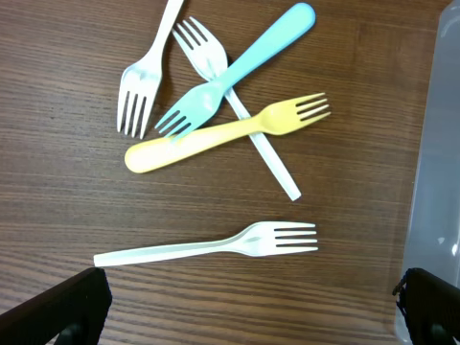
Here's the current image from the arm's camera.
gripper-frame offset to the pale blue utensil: Left by 4.6 centimeters, then up by 1.4 centimeters, then forward by 15.7 centimeters.
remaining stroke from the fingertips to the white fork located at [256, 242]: 12.2 centimeters.
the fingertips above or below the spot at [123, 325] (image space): Above.
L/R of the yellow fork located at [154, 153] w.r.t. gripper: Left.
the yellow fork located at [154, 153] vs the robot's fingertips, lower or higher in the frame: Higher.
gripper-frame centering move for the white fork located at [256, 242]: Left by 0.1 centimeters, then down by 8.2 centimeters.
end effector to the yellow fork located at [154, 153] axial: 14.5 centimeters.
